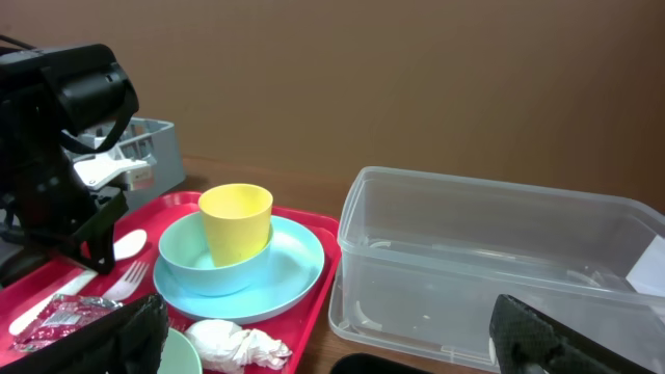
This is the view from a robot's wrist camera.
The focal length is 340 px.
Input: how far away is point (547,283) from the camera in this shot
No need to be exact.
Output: ~10in
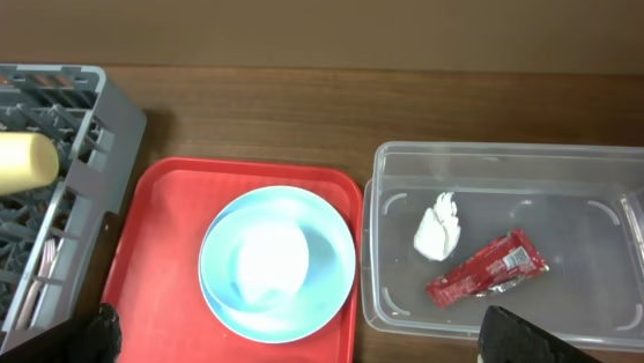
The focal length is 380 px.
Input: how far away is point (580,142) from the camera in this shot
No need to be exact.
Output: ~20in
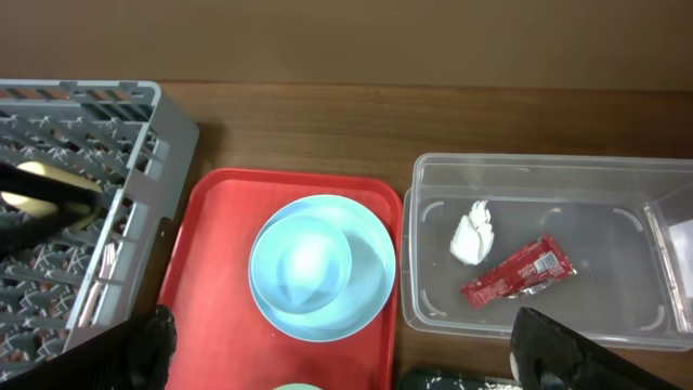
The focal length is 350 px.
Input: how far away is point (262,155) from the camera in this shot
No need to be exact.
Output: ~21in
